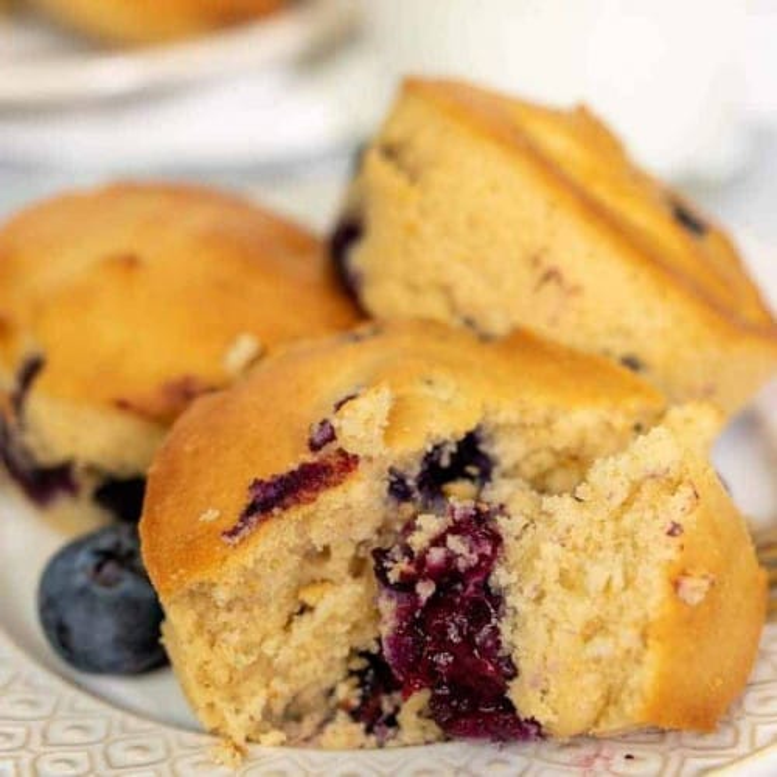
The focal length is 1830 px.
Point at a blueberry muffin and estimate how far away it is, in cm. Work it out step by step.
Position in the image: (448, 546)
Endpoints: (140, 527), (756, 564)
Size in pixels = √((756 − 140)² + (564 − 527)²) = 617 px
True size ≈ 6.8 cm
Distance from the camera = focal length × true size / size in pixels = 1830 × 6.8 / 617 = 20.2 cm
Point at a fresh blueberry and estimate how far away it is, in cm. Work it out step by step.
Position in the image: (101, 605)
Endpoints: (84, 536), (120, 673)
Size in pixels = √((120 − 84)² + (673 − 536)²) = 142 px
True size ≈ 1.7 cm
Distance from the camera = focal length × true size / size in pixels = 1830 × 1.7 / 142 = 21.9 cm
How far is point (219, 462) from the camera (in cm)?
20.8
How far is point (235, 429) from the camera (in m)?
0.21
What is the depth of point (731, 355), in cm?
23.5
